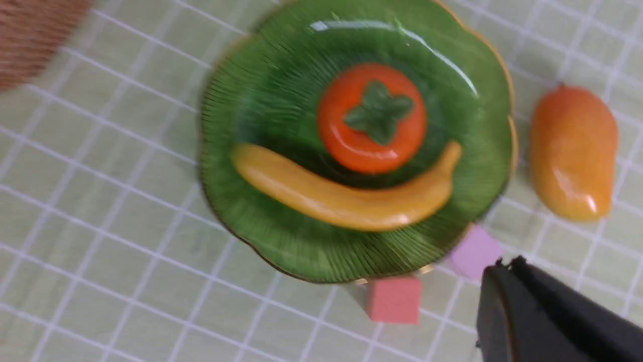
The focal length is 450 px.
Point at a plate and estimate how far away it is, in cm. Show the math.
Pixel: (320, 36)
Endpoints: (201, 141), (515, 141)
Span in pixels = 515 - 201 = 314 px
Real span ≈ 25.4 cm
Depth = focal length * real span / span in pixels = 450 * 25.4 / 314 = 36.4 cm
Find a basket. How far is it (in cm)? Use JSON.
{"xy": [38, 21], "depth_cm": 29.8}
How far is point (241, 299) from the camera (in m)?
0.379
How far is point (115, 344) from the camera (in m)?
0.365
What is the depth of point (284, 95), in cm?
37.9
